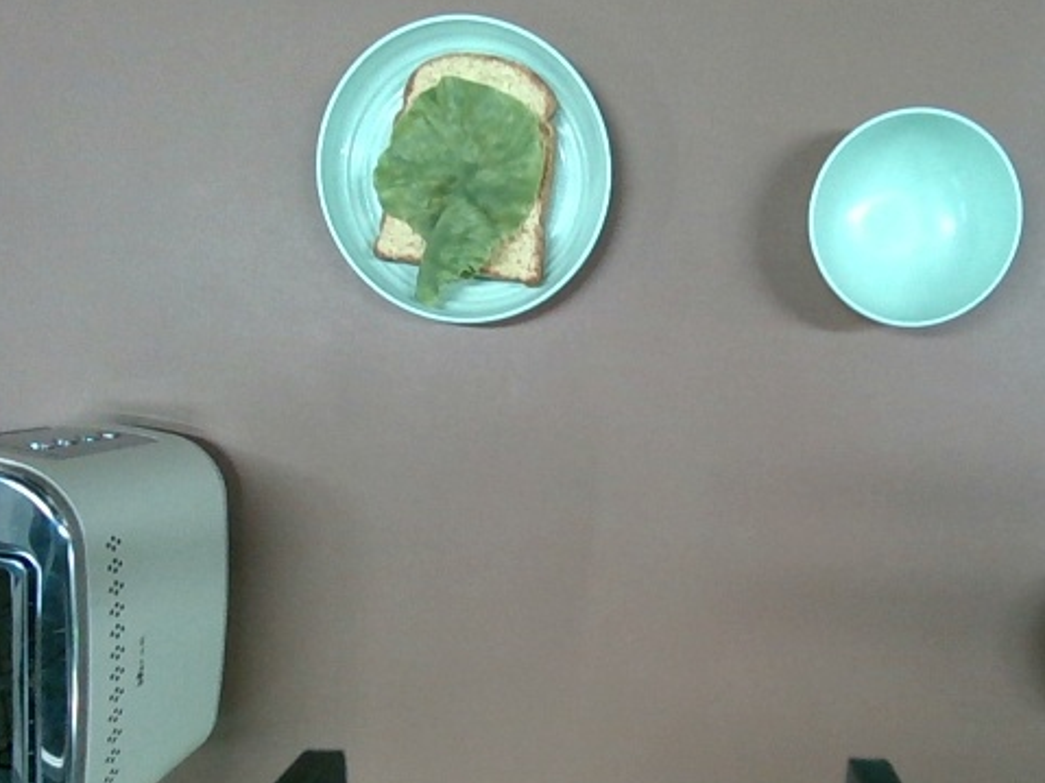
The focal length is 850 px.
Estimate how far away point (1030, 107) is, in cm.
56.9
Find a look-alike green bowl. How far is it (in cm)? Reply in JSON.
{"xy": [917, 193], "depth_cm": 56.8}
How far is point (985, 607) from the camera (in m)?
0.623
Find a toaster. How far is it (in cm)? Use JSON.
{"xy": [83, 528], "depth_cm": 45.8}
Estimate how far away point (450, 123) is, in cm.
55.2
